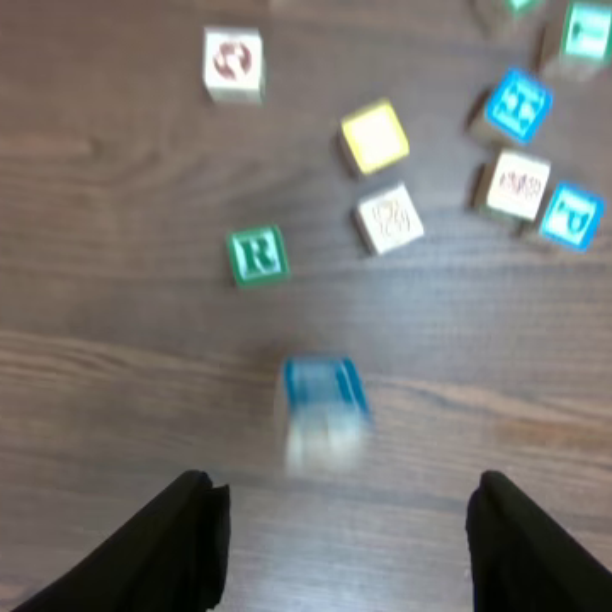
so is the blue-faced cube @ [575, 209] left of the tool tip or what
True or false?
False.

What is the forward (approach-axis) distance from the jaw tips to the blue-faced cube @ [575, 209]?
Approx. 9.2 inches.

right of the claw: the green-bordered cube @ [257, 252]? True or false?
False.

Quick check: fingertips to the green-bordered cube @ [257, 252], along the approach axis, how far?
Approx. 8.7 inches.

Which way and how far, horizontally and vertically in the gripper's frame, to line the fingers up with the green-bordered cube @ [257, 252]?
1.6 inches to the left / 1.4 inches down.

